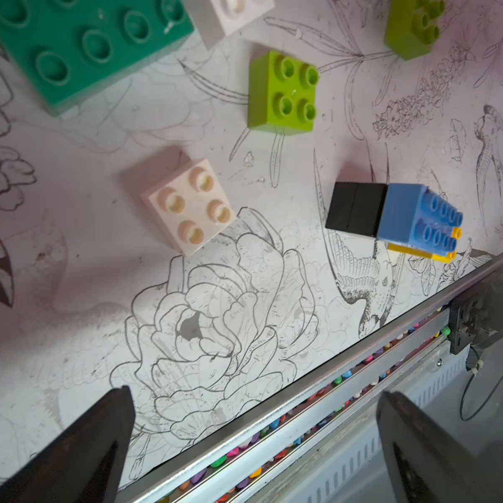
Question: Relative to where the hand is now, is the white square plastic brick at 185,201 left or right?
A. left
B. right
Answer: A

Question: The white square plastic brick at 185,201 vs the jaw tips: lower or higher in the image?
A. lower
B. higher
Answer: B

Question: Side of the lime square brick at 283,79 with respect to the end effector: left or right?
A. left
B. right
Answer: B

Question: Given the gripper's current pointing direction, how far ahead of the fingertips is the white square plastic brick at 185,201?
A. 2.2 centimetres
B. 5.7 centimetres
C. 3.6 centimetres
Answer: B

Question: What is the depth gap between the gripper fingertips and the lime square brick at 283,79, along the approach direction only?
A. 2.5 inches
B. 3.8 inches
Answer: B

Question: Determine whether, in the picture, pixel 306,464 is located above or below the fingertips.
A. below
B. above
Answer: A

